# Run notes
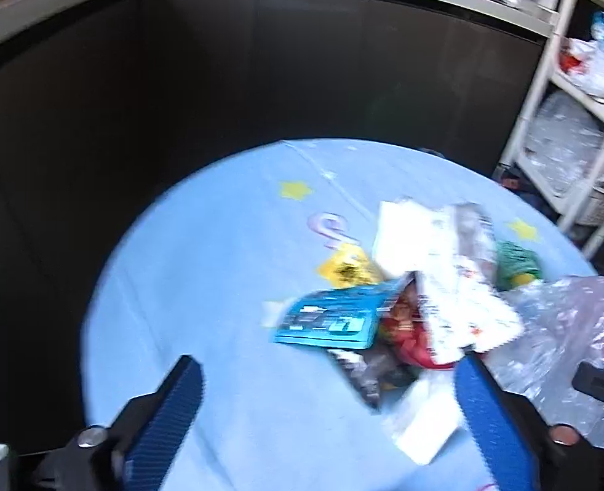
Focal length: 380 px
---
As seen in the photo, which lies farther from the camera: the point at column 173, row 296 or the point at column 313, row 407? The point at column 173, row 296.
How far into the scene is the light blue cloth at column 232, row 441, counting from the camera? Approx. 22.8 centimeters.
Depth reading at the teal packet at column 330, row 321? Approx. 25.8 centimeters.
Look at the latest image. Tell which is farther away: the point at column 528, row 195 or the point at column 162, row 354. The point at column 528, row 195.
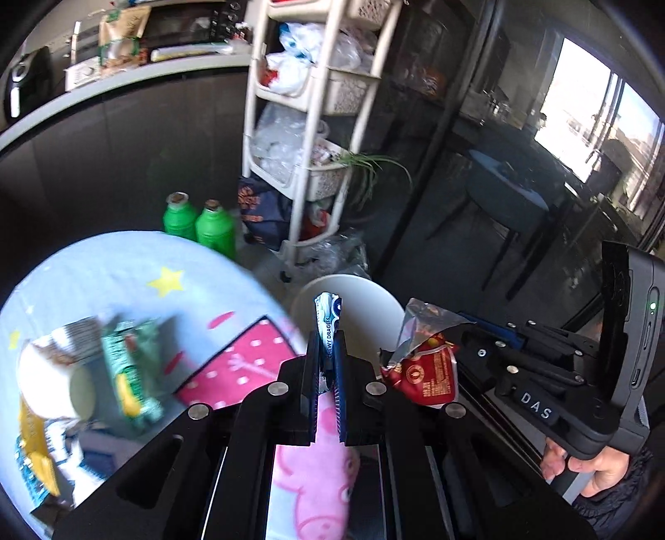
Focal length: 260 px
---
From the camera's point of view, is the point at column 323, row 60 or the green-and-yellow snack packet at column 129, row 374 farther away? The point at column 323, row 60.
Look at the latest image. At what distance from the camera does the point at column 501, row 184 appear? Approx. 95.7 centimeters.
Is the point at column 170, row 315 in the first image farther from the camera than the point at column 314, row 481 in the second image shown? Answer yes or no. Yes.
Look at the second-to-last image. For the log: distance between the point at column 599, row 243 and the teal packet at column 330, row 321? Approx. 105.8 centimeters.
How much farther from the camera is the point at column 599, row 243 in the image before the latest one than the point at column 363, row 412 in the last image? 79.8 centimeters.
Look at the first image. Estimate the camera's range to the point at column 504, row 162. Approx. 103.9 centimeters.
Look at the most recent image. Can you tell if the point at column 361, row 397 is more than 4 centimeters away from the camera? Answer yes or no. Yes.
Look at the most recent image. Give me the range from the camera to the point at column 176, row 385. Approx. 19.6 centimeters.
